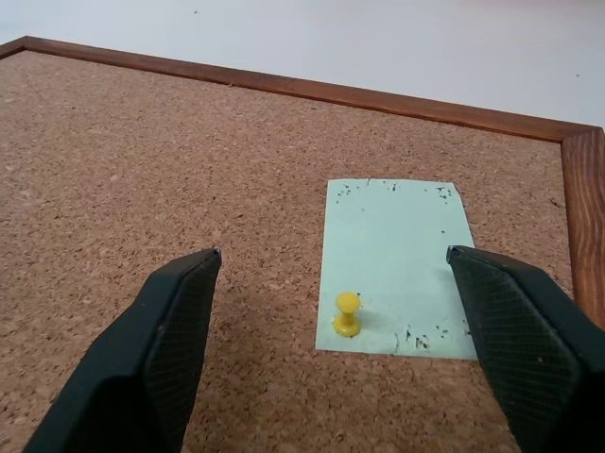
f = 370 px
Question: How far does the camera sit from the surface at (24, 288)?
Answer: It's roughly 12.2 cm from the lens.

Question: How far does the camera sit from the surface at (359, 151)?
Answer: It's roughly 17.2 cm from the lens.

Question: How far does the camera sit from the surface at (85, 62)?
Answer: It's roughly 26.3 cm from the lens.

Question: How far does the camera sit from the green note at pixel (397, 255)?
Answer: It's roughly 12.7 cm from the lens.

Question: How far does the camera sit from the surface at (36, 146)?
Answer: It's roughly 18.3 cm from the lens.

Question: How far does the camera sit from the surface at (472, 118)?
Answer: It's roughly 18.7 cm from the lens.

